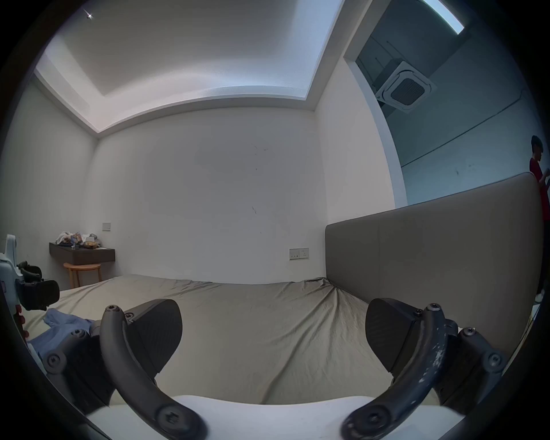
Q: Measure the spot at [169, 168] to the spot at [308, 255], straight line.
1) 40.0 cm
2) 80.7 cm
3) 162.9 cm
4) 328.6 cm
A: 3
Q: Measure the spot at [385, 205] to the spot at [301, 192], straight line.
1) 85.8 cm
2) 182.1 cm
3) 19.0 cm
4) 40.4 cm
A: 1
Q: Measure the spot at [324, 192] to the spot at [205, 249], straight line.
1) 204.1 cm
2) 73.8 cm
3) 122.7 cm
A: 3
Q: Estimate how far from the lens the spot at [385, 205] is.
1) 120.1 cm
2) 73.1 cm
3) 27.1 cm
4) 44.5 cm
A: 2
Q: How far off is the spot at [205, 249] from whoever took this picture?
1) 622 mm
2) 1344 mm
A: 2
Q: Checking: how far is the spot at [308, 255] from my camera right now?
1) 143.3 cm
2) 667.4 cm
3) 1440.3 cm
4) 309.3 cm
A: 1
